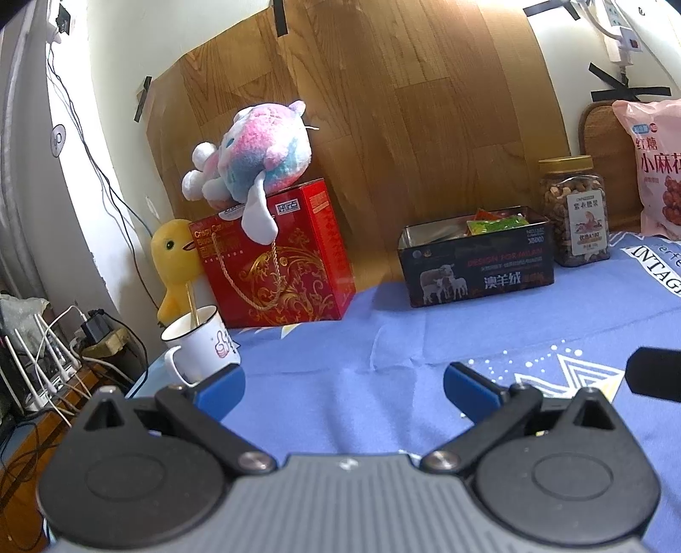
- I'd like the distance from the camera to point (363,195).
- 0.481 meters
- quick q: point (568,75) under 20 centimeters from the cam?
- no
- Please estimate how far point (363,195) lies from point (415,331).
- 0.242 meters
